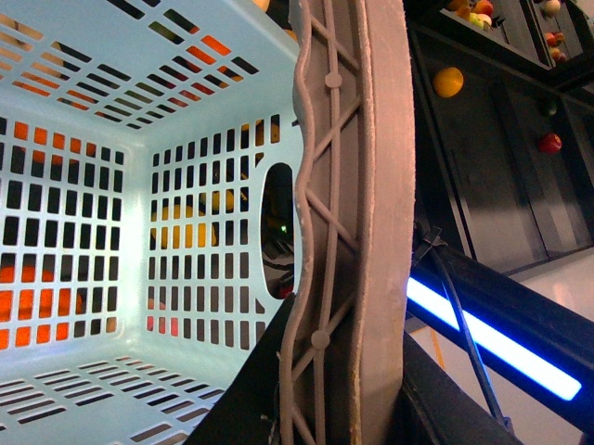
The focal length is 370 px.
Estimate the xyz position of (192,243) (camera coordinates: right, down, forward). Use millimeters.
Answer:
(-92, 15, 327)

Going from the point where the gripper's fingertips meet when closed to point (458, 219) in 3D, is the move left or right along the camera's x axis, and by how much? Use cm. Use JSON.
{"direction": "right", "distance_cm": 40.1}

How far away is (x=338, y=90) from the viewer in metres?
0.078

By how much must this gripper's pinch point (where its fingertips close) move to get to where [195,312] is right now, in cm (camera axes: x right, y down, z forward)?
(-9.5, 5.2, 21.3)

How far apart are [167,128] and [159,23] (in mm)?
123

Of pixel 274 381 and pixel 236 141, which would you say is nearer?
pixel 274 381

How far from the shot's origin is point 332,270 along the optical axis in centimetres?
7.1

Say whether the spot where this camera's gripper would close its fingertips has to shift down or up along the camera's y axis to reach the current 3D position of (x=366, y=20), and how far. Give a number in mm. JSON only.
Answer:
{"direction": "up", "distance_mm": 64}

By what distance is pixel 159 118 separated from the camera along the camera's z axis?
32.2 centimetres

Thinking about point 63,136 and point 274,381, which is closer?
point 274,381

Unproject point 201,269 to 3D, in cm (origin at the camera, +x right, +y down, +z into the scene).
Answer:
(-8.3, 3.7, 32.2)

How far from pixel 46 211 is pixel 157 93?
0.424 ft

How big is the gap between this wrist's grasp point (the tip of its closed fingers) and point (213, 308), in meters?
0.227

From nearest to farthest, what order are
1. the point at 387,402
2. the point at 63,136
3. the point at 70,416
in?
1. the point at 387,402
2. the point at 70,416
3. the point at 63,136

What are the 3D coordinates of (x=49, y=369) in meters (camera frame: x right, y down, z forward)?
(-0.189, 0.110, 0.281)

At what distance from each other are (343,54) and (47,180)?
0.301 metres

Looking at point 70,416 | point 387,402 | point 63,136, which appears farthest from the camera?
point 63,136

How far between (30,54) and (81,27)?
4.7 cm

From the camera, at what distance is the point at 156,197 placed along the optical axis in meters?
0.349

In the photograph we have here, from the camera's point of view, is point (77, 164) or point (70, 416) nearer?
point (70, 416)

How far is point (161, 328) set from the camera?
33.7 cm

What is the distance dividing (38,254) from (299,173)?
11.52 inches

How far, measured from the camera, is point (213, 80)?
27.6 cm

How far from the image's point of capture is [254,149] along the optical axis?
305 millimetres

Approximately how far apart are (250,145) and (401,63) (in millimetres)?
237

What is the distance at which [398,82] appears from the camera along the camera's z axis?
0.077m

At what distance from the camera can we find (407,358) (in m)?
0.075
